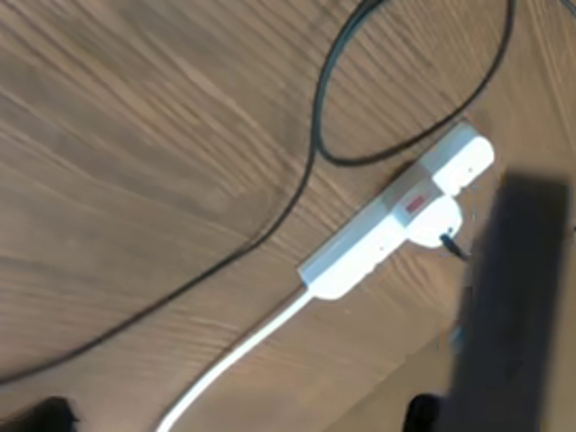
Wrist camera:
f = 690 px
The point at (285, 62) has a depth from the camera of 44.0 cm.
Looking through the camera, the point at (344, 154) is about 54.3 cm away.
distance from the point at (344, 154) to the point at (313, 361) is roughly 34.0 cm
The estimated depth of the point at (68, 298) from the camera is 50.7 cm.
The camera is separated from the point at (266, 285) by 63.0 cm.
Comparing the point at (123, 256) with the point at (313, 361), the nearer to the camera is the point at (123, 256).
